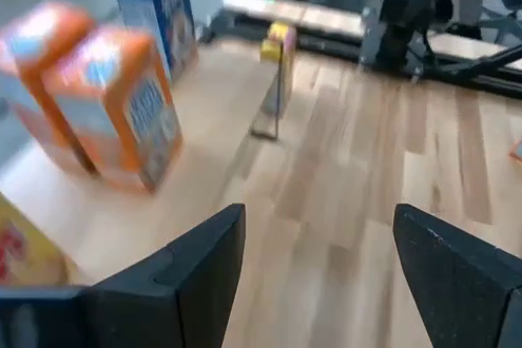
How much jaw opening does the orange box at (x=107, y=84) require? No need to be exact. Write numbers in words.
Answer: eight centimetres
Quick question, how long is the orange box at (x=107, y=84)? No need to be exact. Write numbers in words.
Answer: twelve centimetres
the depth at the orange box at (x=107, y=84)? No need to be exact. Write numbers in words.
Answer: twenty-two centimetres
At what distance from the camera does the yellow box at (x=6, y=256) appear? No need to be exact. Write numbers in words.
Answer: nineteen centimetres
